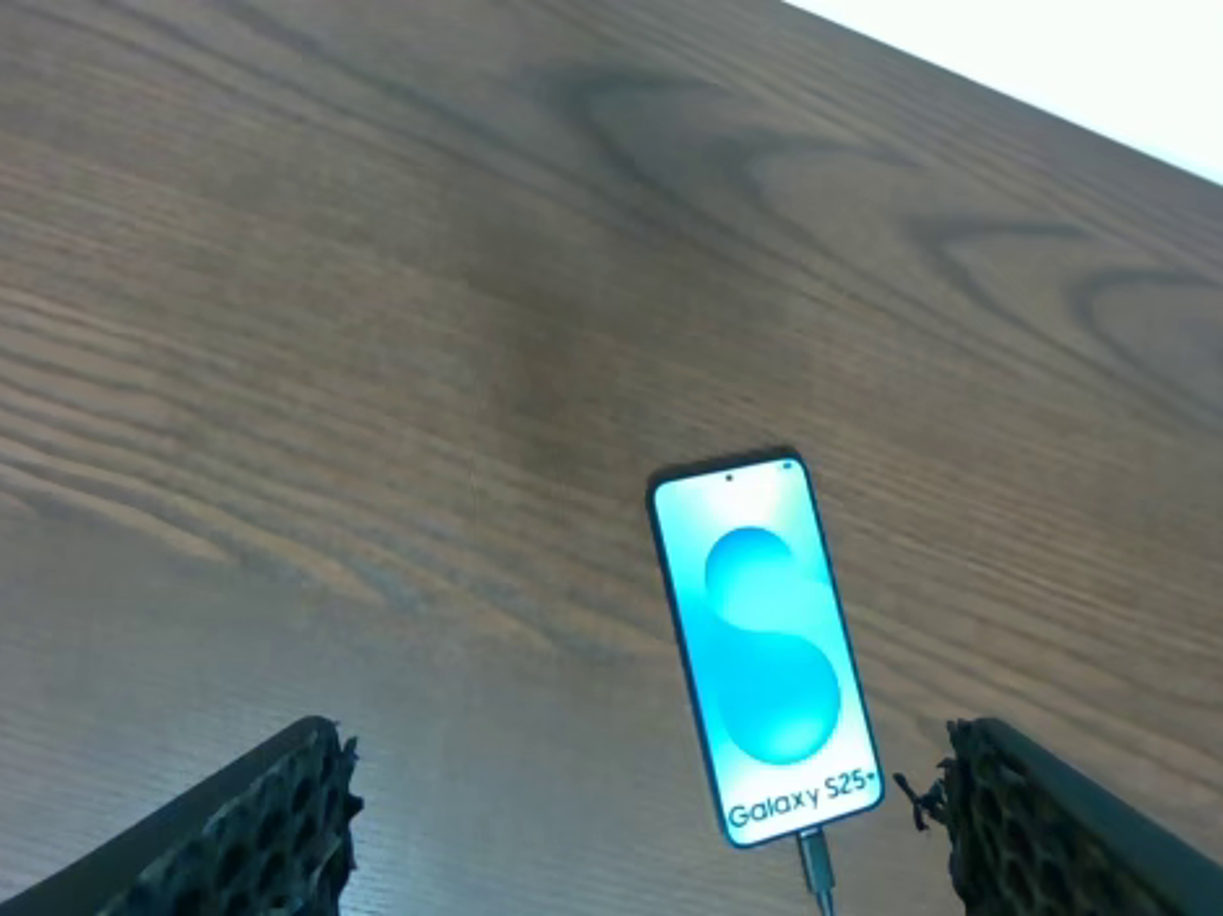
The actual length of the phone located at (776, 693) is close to 161 mm.
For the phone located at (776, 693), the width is 75 mm.
